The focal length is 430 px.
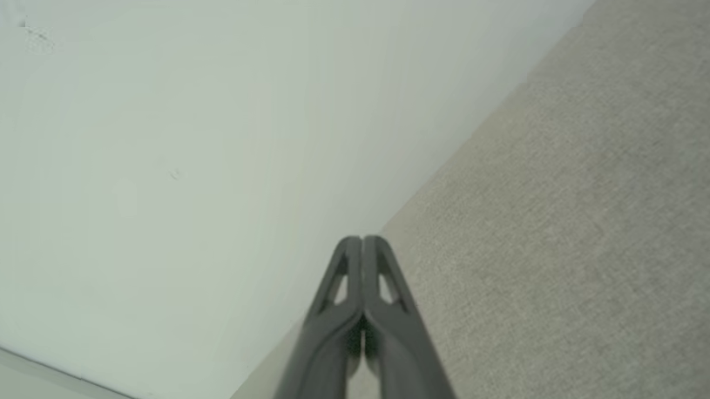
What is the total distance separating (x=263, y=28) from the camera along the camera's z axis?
0.58m

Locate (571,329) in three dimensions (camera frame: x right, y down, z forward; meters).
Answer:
(0.103, 0.062, 0.197)

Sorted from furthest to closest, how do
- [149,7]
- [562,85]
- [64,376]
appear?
[64,376] > [149,7] > [562,85]

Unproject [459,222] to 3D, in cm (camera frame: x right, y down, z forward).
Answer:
(8.3, 1.9, 33.9)

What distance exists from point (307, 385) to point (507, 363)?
7.28 inches

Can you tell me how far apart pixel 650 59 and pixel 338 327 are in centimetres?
28.2

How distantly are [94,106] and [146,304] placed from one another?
1.281 feet

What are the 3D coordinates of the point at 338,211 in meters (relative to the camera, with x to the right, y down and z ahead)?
(-0.027, 0.020, 0.704)

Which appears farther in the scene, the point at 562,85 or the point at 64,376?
the point at 64,376

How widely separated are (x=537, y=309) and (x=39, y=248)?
0.86m

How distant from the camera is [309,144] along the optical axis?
65.1 cm

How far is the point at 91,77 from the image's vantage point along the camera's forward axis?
614 millimetres

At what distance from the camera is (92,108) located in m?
0.64

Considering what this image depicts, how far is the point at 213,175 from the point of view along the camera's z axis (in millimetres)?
681

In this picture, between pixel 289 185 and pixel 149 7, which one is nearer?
pixel 149 7

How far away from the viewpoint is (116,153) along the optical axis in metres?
0.67

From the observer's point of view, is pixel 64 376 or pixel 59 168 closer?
pixel 59 168

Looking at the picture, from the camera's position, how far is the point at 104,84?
617mm

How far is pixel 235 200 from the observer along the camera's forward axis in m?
0.70

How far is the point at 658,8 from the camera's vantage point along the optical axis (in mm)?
284

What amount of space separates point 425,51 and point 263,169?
0.29 meters

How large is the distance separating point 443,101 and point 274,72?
9.46 inches

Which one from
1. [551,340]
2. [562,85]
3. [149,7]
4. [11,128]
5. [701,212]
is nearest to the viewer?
[701,212]
